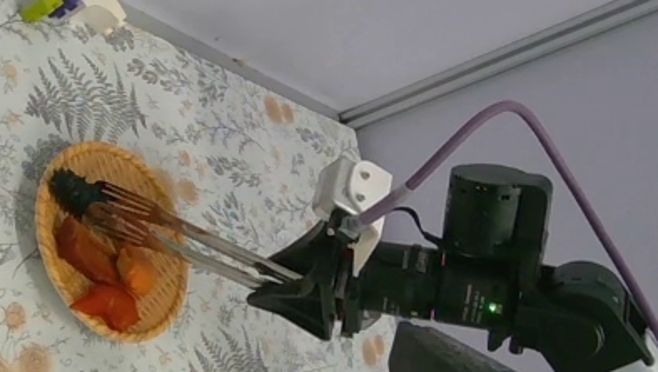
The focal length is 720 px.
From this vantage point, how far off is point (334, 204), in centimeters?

50.1 cm

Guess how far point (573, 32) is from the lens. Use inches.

42.0 in

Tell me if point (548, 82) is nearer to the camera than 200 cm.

yes

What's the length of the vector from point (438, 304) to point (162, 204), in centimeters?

27.4 cm

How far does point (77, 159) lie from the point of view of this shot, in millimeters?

587 mm

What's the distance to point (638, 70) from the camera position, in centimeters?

103.6 cm

